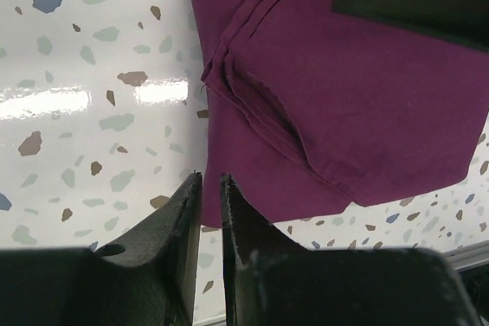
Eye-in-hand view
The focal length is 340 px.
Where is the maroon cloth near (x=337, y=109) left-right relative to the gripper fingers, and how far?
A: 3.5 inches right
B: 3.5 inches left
A
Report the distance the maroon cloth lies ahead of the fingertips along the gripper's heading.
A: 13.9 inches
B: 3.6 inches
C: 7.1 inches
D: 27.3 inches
B
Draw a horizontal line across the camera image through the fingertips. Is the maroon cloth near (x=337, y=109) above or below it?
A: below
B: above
B
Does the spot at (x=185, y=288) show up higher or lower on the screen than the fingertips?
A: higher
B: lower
B
